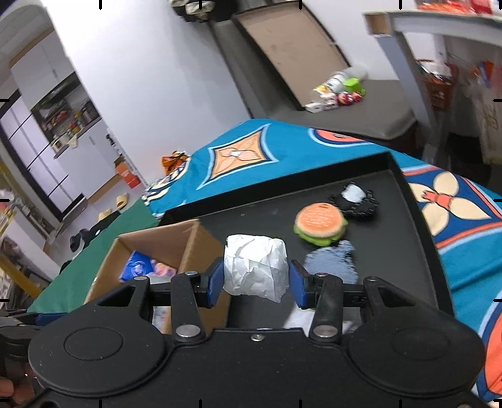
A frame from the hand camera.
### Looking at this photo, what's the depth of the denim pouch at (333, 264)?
23.5 centimetres

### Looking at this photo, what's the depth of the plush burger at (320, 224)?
26.4 centimetres

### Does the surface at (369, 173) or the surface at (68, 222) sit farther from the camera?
The surface at (68, 222)

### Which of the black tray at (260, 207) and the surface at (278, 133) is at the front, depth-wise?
The black tray at (260, 207)

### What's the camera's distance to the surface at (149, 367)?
4.0 centimetres

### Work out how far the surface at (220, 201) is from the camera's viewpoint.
40.2 centimetres

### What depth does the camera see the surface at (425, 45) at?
45.7 centimetres

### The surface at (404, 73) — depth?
31.0 centimetres

